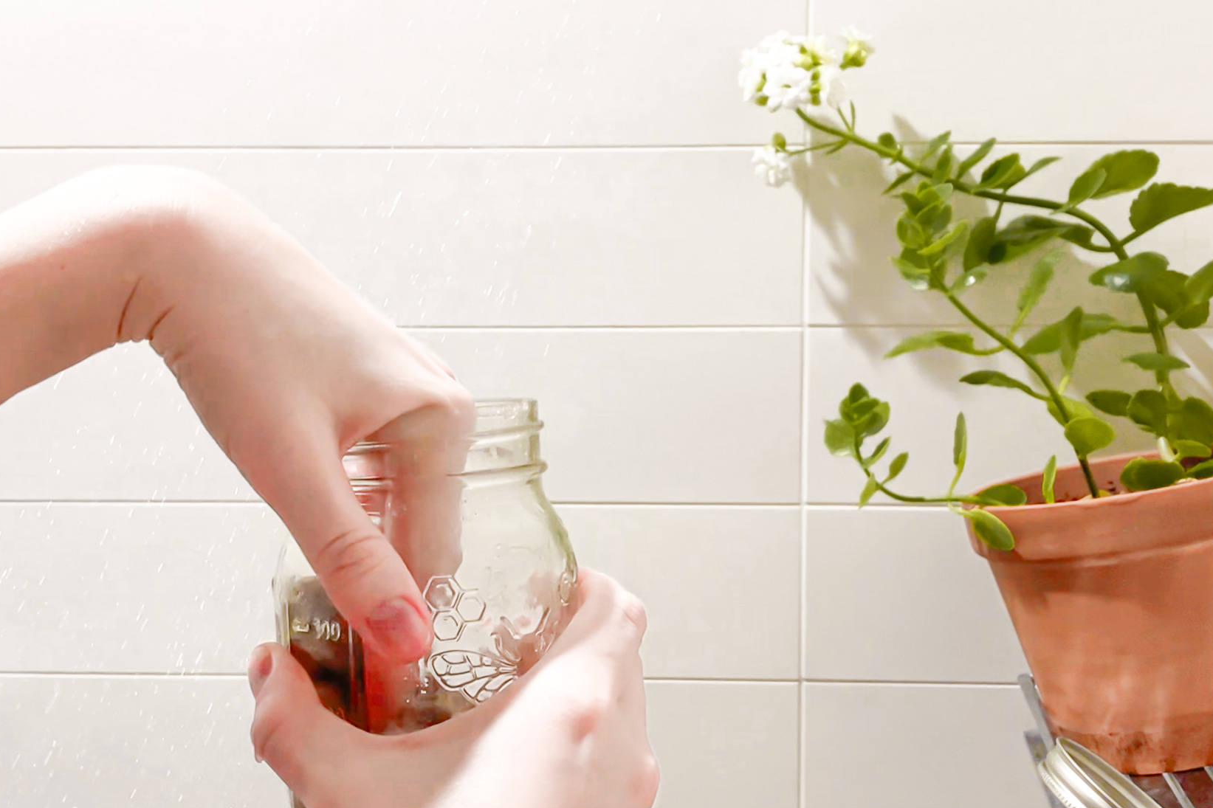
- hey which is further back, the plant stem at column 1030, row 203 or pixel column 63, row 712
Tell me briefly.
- Pixel column 63, row 712 is the farther one.
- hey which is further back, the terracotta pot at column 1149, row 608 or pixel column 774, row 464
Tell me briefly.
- Pixel column 774, row 464 is the farther one.
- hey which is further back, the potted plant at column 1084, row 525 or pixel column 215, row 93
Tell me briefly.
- Pixel column 215, row 93 is the farther one.
